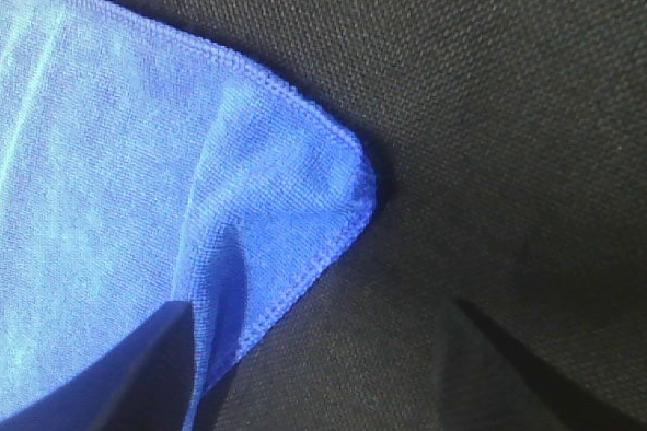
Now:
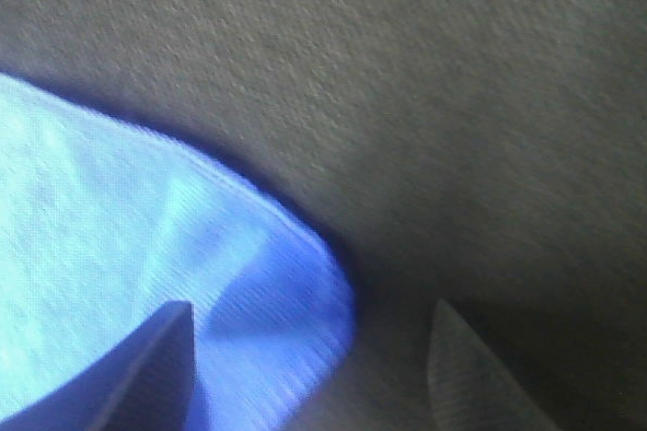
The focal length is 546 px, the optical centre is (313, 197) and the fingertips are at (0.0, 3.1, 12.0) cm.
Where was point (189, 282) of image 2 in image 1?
[236, 171]
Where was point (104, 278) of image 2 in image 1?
[158, 170]
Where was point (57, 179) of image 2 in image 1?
[120, 83]
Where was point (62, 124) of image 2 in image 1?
[127, 32]
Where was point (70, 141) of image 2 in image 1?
[134, 48]
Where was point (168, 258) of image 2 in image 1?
[217, 150]
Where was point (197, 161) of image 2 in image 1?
[247, 66]
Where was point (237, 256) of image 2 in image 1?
[277, 147]
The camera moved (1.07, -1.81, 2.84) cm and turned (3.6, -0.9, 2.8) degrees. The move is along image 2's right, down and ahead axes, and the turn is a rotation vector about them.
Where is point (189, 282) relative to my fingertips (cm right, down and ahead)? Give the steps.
Same point in image 1: (236, 171)
Lens distortion: small
Corrected for the turn = (236, 171) rotated by (-3.6, 0.9, -2.8) degrees = (244, 209)
Parallax in y = 209 − 282 = -73 px
Pixels from centre = 209 − 197 = 12 px
Depth = (focal length × move down − pixels from centre × move ahead) / parallax = (546 × (-1.81) − 12 × 2.84) / (-73) = (-988.26 − 34.08) / (-73) = -1022.34 / (-73) = 14.0 cm
Right of the camera = (x − centre x) × depth / focal length = (189 − 313) × 14.0 / 546 = -3.2 cm
Down from the camera = (y − centre y) × depth / focal length = (282 − 197) × 14.0 / 546 = 2.2 cm
From the fingertips = (right, down, depth) − fingertips = (-3.2, 2.2, 14.0) − (0.0, 3.1, 12.0) = (-3.2, -0.9, 2.0) cm
Between the fingers? no
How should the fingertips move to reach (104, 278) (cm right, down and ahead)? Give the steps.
Same point in image 1: (158, 170)
Lens distortion: small
Corrected for the turn = (158, 170) rotated by (-3.6, 0.9, -2.8) degrees = (167, 212)
Parallax in y = 212 − 278 = -66 px
Pixels from centre = 212 − 197 = 15 px
Depth = (focal length × move down − pixels from centre × move ahead) / parallax = (546 × (-1.81) − 15 × 2.84) / (-66) = (-988.26 − 42.6) / (-66) = -1030.86 / (-66) = 15.6 cm
Right of the camera = (x − centre x) × depth / focal length = (104 − 313) × 15.6 / 546 = -6.0 cm
Down from the camera = (y − centre y) × depth / focal length = (278 − 197) × 15.6 / 546 = 2.3 cm
From the fingertips = (right, down, depth) − fingertips = (-6.0, 2.3, 15.6) − (0.0, 3.1, 12.0) = (-6.0, -0.8, 3.6) cm
Between the fingers? no
